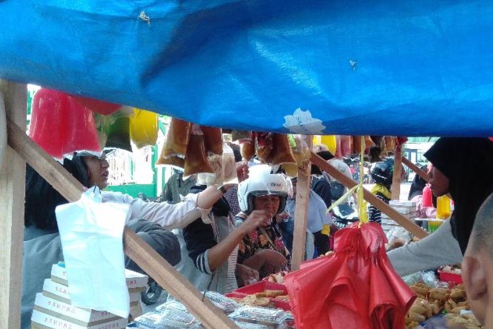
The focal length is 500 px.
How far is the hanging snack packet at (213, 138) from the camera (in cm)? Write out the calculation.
Edge pixels: (210, 126), (214, 154)
Physical size ≈ 14.5 cm
Size in pixels = sqrt((214 - 210)^2 + (154 - 126)^2) = 28 px
Depth = focal length * physical size / size in pixels = 500 * 14.5 / 28 = 258.9 cm
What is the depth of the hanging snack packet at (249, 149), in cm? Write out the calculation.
Edge pixels: (251, 135), (250, 159)
Physical size ≈ 15.7 cm
Size in pixels = sqrt((251 - 250)^2 + (159 - 135)^2) = 24 px
Depth = focal length * physical size / size in pixels = 500 * 15.7 / 24 = 327.1 cm
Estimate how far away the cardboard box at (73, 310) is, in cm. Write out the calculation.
Edge pixels: (36, 295), (127, 321)
Physical size ≈ 34.8 cm
Size in pixels = sqrt((127 - 36)^2 + (321 - 295)^2) = 95 px
Depth = focal length * physical size / size in pixels = 500 * 34.8 / 95 = 183.2 cm
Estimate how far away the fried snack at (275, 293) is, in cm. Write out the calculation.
Edge pixels: (264, 293), (285, 293)
Physical size ≈ 13.1 cm
Size in pixels = 285 - 264 = 21 px
Depth = focal length * physical size / size in pixels = 500 * 13.1 / 21 = 311.9 cm
